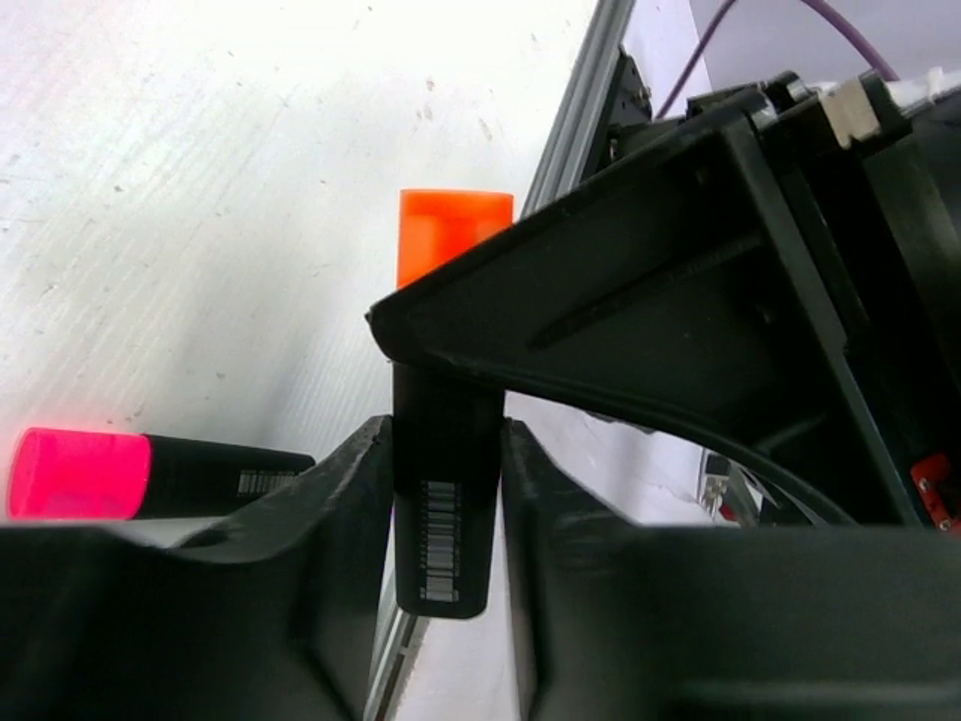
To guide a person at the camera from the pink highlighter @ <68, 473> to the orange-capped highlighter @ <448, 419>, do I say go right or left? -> right
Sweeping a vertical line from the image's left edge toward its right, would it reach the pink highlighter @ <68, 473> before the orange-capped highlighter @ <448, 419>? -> yes
